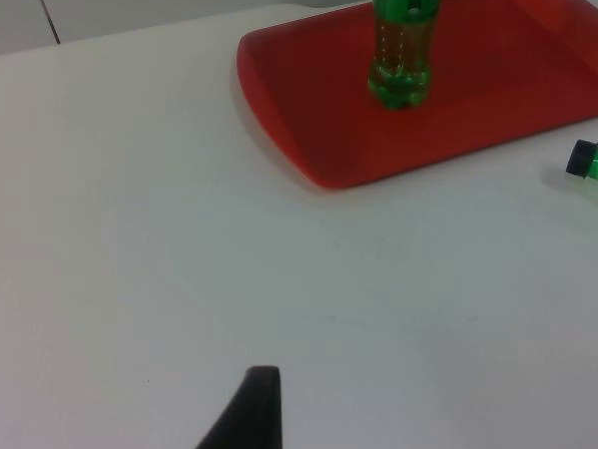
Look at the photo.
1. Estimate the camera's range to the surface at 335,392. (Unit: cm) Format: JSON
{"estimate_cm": 42}
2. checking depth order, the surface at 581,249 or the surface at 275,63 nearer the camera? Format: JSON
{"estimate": "surface at 581,249"}
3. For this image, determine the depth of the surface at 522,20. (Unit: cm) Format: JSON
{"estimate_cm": 70}
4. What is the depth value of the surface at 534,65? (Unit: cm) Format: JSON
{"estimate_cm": 65}
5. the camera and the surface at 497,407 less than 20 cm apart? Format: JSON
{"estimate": false}
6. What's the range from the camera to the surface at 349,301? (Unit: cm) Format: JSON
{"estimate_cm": 47}
